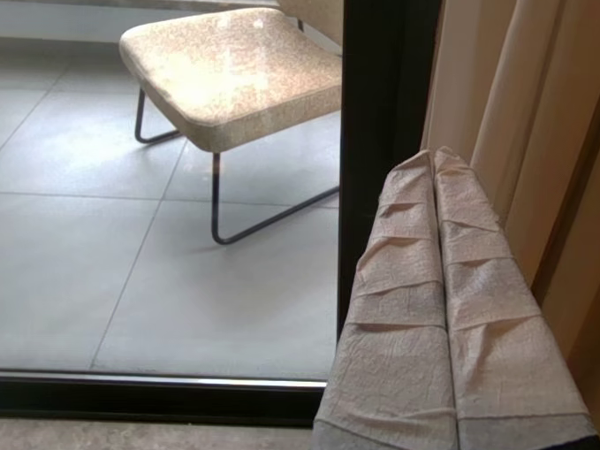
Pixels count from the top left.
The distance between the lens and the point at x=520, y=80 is 0.35m.
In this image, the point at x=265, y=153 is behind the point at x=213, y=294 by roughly 0.35m.
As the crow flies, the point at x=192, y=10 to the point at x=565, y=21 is 2.05m.
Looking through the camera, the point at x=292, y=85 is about 1.50m away.
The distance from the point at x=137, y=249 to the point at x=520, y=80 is 1.46m.
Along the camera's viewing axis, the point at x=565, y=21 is 0.31m out.
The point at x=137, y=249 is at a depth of 1.67m.
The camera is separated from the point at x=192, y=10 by 2.17m.
